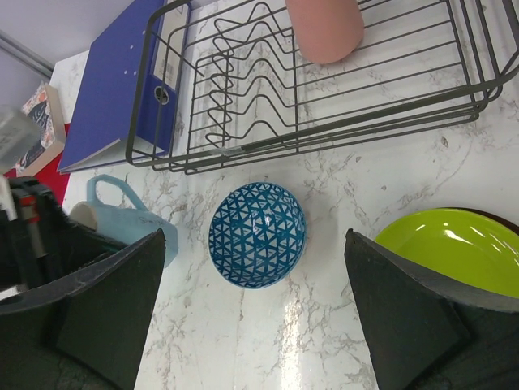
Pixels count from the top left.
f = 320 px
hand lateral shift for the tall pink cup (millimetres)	86 to the right
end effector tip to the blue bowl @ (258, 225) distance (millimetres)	249
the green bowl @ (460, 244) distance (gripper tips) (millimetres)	242
